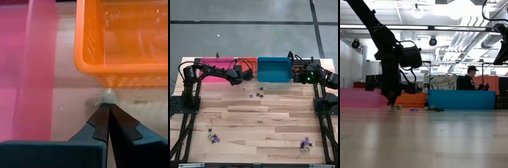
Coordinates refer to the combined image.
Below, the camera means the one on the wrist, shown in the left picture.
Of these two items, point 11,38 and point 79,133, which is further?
point 11,38

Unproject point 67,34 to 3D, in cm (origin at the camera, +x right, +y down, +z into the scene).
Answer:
(-1.5, -4.5, 13.9)

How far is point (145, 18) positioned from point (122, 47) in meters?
0.039

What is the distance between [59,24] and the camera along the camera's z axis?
0.474 feet

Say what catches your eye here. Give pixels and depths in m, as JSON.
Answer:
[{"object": "pale whitish trinket", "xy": [108, 95], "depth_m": 0.112}, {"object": "orange basket", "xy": [156, 46], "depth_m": 0.126}]

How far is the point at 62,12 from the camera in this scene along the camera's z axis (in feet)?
0.492

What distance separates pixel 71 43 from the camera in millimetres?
136

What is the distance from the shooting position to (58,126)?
11.4 cm

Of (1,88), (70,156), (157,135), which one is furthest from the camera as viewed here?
(1,88)

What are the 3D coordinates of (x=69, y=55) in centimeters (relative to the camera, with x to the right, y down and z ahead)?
(-1.2, -2.5, 13.2)

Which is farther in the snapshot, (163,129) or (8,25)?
(8,25)

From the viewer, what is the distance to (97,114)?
82 millimetres

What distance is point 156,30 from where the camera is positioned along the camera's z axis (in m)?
0.131

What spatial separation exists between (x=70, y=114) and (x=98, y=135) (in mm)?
57

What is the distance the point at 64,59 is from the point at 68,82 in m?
0.022

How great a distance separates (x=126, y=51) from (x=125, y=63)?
0.013 m

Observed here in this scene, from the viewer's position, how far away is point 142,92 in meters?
0.113

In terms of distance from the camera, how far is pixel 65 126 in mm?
113
